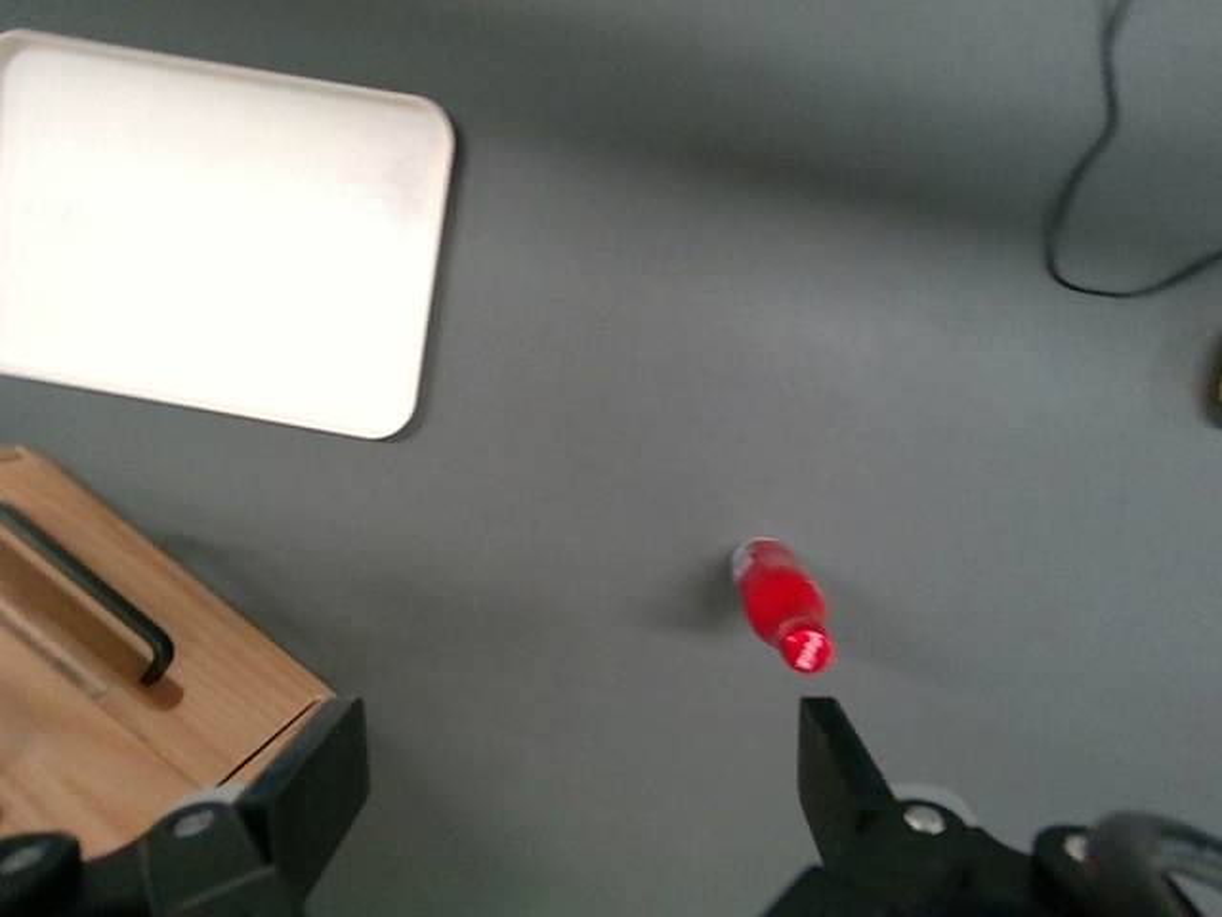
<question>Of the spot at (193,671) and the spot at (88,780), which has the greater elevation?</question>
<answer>The spot at (88,780)</answer>
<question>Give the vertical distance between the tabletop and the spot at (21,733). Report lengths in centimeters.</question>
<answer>21.9 centimeters</answer>
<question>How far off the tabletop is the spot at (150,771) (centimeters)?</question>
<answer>18.6 centimeters</answer>
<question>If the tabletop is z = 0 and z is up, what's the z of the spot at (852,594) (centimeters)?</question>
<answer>0.0 centimeters</answer>
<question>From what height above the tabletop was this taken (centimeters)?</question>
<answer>59.3 centimeters</answer>
